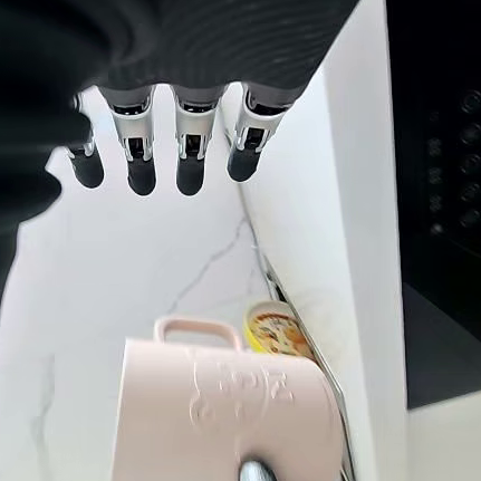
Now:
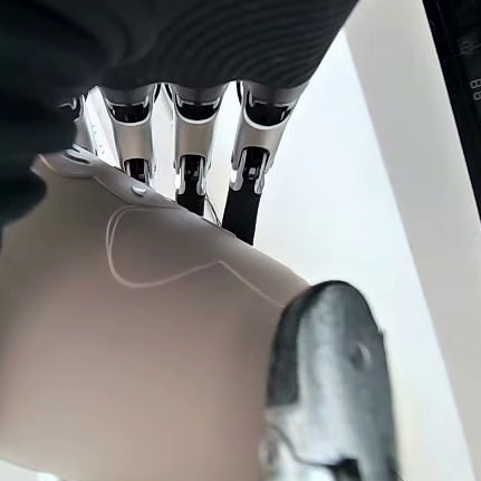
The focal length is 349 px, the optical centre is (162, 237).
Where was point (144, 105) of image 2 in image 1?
on the gripper
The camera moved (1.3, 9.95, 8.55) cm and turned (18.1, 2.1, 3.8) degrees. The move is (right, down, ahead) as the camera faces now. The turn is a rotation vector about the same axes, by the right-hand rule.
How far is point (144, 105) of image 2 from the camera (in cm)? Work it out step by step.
Same point in image 1: it moves with the camera, so can't triangulate
Depth by eye: about 11.8 cm
